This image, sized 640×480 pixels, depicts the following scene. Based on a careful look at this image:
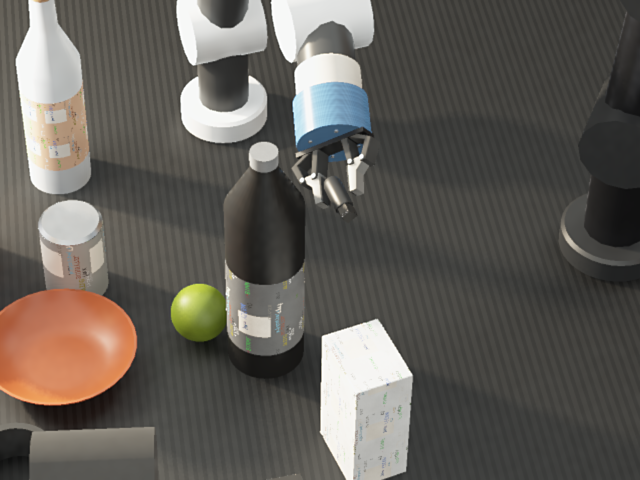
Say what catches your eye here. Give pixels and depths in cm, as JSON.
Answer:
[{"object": "ball", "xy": [199, 312], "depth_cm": 219.6}, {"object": "can", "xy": [73, 247], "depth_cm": 220.5}]

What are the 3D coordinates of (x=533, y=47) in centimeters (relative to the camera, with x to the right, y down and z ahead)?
(29.1, -26.3, 263.1)

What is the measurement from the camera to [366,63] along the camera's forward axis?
2.603m

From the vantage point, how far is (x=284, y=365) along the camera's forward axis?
2.196m

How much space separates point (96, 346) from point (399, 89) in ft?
1.941

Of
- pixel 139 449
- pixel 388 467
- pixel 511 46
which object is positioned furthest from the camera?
pixel 511 46

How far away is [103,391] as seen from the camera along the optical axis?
7.042 ft

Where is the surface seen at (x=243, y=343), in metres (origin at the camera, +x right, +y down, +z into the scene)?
(-0.086, 0.117, 2.172)

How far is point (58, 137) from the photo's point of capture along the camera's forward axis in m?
2.348

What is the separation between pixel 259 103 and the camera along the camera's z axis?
8.165 feet

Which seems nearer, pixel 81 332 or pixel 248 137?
pixel 81 332

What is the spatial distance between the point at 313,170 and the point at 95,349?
13.90 inches

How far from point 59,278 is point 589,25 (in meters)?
0.867

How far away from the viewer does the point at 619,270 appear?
2.301 meters

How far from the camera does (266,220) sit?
203.5cm

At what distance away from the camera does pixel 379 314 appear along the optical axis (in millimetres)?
2277

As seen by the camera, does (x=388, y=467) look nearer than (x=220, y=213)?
Yes

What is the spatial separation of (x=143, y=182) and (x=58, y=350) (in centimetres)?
29.9
